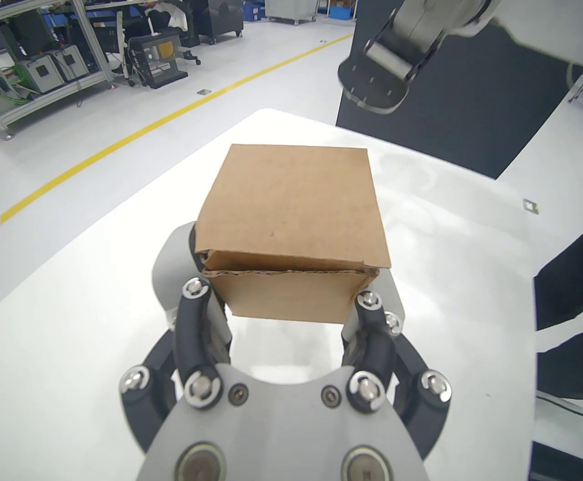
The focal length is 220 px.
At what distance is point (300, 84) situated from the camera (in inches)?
93.30

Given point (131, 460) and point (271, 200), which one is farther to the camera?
point (131, 460)

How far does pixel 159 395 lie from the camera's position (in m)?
0.07

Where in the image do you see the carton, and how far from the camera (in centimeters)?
(292, 217), 9.7 centimeters

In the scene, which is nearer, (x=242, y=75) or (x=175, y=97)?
(x=175, y=97)

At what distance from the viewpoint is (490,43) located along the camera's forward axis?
0.59 metres

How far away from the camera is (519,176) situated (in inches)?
63.05

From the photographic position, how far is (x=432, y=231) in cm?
32.6

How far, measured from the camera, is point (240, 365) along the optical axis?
0.22 meters

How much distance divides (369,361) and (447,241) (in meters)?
0.33

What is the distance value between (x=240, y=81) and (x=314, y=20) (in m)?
4.30

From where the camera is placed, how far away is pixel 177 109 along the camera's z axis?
194.2 cm

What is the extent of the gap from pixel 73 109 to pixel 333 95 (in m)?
2.64

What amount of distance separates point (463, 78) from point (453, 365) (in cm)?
95.8

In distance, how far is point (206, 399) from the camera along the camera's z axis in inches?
2.20

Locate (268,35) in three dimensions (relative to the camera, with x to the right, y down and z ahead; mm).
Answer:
(-288, -3761, 3741)

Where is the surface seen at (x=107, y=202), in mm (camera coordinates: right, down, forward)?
(-1050, -240, 1245)

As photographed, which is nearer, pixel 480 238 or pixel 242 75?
pixel 480 238
